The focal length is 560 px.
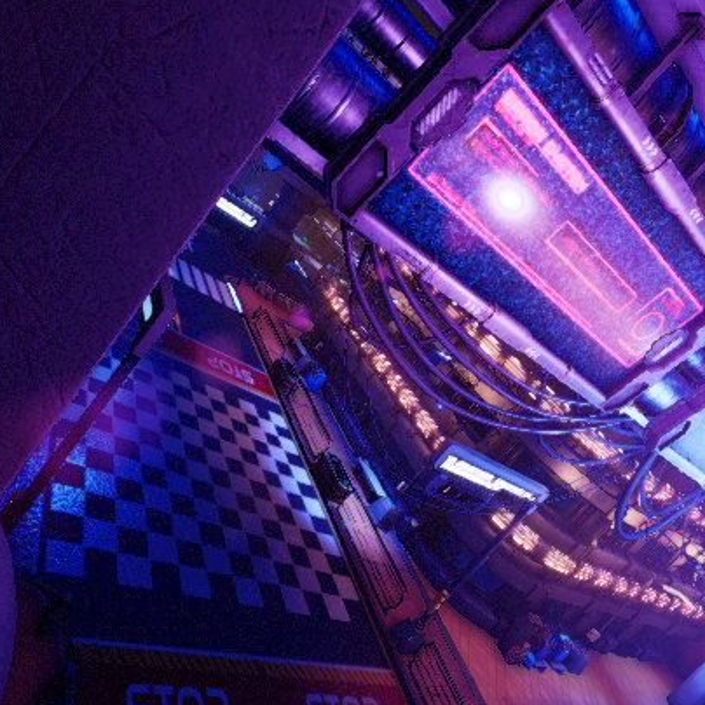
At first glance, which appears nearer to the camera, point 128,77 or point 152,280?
point 128,77

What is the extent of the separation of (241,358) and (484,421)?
21109 millimetres

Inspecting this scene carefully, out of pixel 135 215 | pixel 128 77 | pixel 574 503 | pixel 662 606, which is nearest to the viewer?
pixel 128 77

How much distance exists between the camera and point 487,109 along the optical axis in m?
5.83

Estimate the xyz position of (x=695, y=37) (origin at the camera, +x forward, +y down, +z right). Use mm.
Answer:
(6691, -3999, 4338)

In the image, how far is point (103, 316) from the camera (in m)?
4.52

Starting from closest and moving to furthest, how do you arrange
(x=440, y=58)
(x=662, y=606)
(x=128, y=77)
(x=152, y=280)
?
(x=128, y=77) → (x=152, y=280) → (x=440, y=58) → (x=662, y=606)

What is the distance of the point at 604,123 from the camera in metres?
6.33

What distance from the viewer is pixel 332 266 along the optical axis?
70.4m

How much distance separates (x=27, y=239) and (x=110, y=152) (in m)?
0.89

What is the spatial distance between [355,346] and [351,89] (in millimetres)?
27476

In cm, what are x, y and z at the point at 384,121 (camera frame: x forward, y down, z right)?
(550, -239, 33)

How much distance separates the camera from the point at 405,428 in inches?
1114

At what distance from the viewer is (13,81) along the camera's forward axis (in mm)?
3393

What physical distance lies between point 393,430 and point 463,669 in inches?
420

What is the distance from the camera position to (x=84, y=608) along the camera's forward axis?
1325 centimetres

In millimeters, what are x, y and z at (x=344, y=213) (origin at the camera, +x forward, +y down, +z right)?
(6117, -1579, -88)

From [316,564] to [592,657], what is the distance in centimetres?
1822

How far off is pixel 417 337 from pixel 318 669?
1775cm

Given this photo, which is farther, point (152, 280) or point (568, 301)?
point (568, 301)

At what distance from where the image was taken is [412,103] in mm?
5405

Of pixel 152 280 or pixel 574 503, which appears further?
pixel 574 503

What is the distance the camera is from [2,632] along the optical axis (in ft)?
21.4
